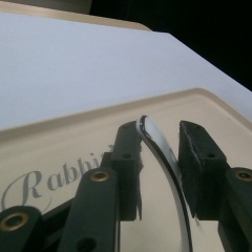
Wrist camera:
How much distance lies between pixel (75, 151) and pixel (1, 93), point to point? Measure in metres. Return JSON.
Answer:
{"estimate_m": 0.090}
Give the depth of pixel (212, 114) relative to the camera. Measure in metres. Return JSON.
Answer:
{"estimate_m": 0.349}
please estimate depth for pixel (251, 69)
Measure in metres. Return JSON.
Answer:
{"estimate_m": 1.045}
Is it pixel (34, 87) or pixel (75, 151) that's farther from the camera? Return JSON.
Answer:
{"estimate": "pixel (34, 87)"}
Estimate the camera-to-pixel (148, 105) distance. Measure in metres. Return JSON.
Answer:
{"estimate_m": 0.289}
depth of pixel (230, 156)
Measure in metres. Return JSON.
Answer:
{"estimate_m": 0.279}
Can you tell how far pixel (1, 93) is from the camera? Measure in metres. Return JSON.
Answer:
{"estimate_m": 0.213}
